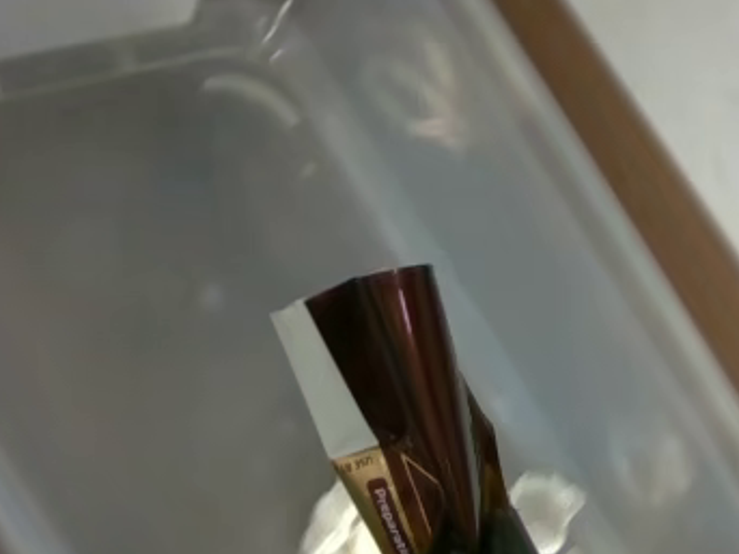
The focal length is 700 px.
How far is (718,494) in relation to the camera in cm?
23.5

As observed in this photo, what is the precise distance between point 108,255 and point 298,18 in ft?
0.46

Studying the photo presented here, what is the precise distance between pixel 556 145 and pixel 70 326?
0.577ft

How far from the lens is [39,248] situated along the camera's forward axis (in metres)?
0.25

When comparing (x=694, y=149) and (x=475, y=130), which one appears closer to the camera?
(x=475, y=130)

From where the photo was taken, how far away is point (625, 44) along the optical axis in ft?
1.44

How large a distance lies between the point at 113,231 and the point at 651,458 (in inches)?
8.45

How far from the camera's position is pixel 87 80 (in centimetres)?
27.7

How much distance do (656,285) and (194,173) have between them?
0.18 metres

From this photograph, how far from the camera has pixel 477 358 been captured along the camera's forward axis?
1.019 feet

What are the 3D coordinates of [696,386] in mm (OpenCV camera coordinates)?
(116, 39, 233)

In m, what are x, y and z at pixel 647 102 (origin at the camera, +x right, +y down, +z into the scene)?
(0.186, -0.118, 0.449)

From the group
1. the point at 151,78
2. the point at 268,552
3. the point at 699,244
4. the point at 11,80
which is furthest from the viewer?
the point at 699,244

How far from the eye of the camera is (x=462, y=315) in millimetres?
312

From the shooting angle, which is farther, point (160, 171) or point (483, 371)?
point (483, 371)

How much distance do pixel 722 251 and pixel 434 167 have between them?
0.26 metres

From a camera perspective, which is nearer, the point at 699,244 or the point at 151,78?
the point at 151,78

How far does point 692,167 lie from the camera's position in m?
0.45

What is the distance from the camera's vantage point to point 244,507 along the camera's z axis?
0.24 metres

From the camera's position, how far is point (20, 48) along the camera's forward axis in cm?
25.1

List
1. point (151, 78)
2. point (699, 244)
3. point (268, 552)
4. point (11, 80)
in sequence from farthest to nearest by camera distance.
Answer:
point (699, 244) > point (151, 78) > point (11, 80) > point (268, 552)

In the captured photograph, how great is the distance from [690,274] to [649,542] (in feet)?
0.66

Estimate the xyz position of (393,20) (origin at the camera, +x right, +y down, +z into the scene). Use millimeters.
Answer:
(10, -102, 282)
